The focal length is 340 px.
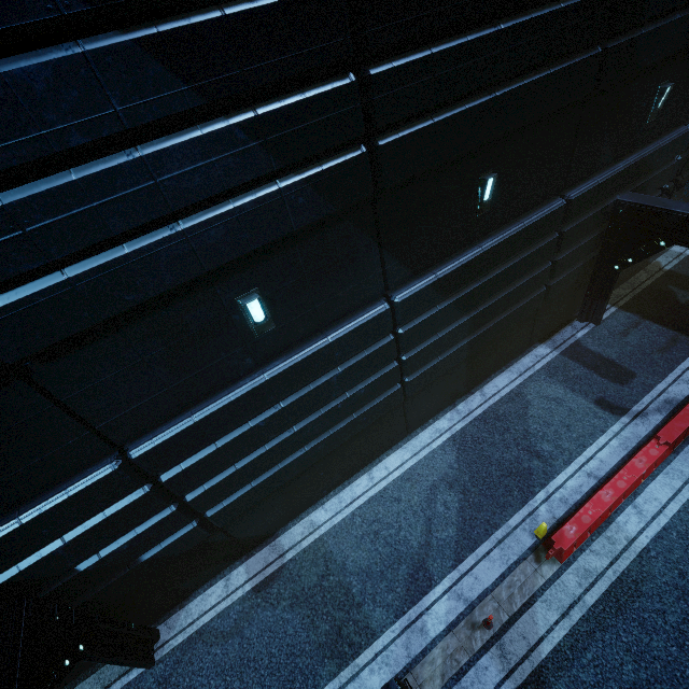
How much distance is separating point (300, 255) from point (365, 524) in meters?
8.01

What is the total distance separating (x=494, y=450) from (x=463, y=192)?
7.75 m

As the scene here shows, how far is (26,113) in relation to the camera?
3398 millimetres

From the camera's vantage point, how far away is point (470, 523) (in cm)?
950

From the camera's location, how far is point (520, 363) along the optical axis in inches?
511

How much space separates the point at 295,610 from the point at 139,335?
320 inches

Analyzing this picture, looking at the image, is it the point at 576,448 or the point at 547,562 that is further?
the point at 576,448

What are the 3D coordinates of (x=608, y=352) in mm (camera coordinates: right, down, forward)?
(9602, 293, 12516)

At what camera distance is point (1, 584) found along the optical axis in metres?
5.97

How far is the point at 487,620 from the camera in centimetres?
798

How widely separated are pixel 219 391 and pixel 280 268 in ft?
8.88

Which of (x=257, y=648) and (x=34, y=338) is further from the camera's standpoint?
(x=257, y=648)

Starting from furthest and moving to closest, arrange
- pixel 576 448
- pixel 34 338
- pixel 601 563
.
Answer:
pixel 576 448
pixel 601 563
pixel 34 338

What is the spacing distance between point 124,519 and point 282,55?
8.18 m

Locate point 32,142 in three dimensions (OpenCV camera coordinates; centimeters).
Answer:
(-319, -206, 352)

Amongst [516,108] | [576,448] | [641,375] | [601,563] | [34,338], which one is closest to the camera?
[34,338]

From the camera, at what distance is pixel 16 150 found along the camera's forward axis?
3.49 meters

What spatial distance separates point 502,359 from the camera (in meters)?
12.6

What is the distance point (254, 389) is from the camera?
22.2ft

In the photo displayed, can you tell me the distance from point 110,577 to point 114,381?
504 cm

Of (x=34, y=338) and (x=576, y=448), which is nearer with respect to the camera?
(x=34, y=338)

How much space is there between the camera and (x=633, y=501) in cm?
912

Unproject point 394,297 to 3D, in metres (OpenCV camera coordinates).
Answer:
(1.13, -1.05, 7.75)
